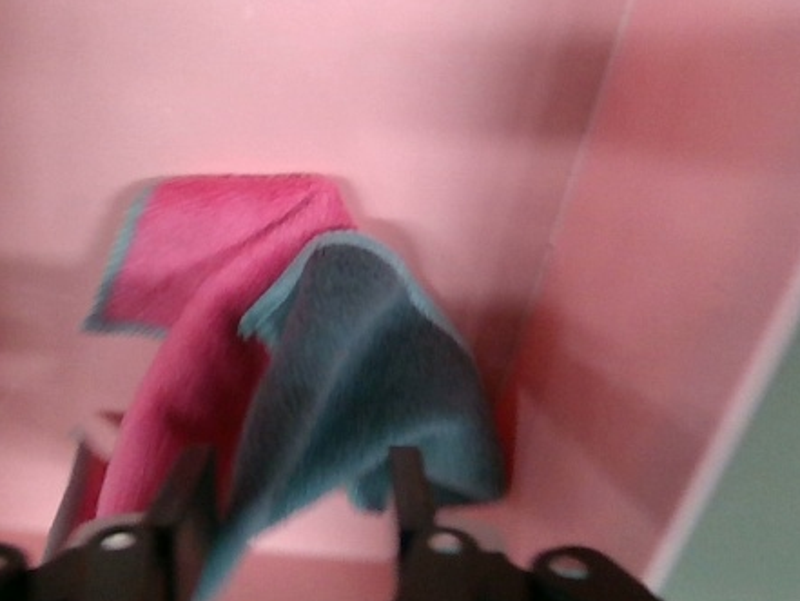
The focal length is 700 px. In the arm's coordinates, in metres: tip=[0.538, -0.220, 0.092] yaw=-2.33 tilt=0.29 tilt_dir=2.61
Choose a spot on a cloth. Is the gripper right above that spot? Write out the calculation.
Cloth: pixel (294, 358)
Going straight down, the gripper lands at: (304, 469)
Offset right in the image: about -0.002 m
Offset up in the image: about 0.018 m
Image right, in the arm's axes = (cos(yaw), sin(yaw)) = (cos(-2.33), sin(-2.33)) = (-0.688, -0.725)
Image up, in the arm's axes = (-sin(yaw), cos(yaw)) = (0.725, -0.688)
Move = offset right * image right + offset up * image up = -0.002 * (-0.688, -0.725) + 0.018 * (0.725, -0.688) = (0.014, -0.011) m
New position = tip + move = (0.538, -0.220) + (0.014, -0.011) = (0.552, -0.231) m
Distance to move = sqrt(0.014^2 + (-0.011)^2) = 0.018 m
Lined up (within 0.02 m)? 0.018 < 0.02, so yes
